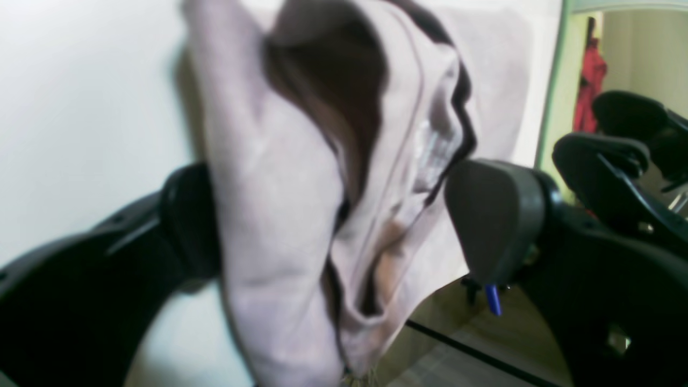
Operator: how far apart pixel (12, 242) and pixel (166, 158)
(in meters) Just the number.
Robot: 0.038
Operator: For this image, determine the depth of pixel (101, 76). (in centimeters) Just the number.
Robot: 7.3
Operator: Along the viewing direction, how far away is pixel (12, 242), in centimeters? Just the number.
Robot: 6.6
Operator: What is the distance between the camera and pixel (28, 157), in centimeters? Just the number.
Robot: 6.6
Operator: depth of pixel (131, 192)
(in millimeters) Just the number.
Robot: 81
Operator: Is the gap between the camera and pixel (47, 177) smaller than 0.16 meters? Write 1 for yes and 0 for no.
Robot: 1
